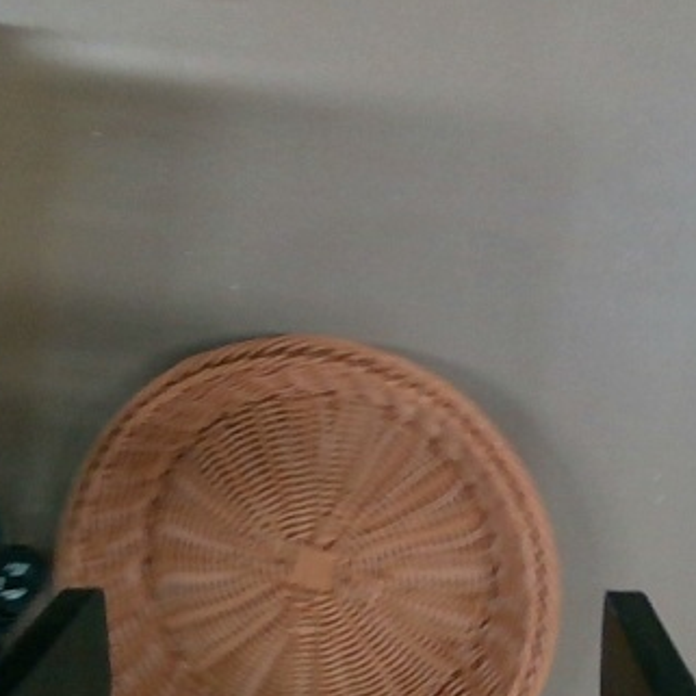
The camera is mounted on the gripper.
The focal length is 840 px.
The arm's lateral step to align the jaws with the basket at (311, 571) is 56 mm left.
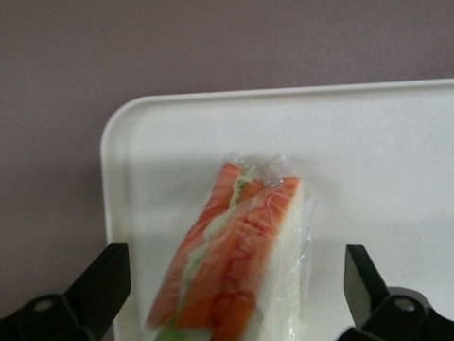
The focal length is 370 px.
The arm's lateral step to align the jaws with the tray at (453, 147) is 131 mm right.
